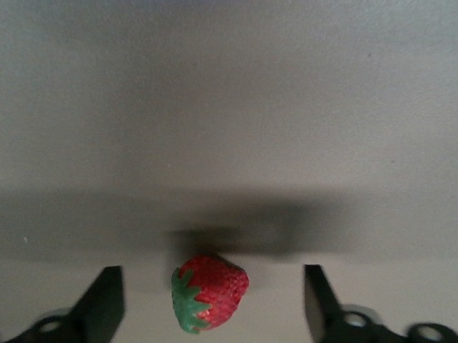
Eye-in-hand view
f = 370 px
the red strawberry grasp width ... 3 centimeters
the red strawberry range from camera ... 16 centimeters
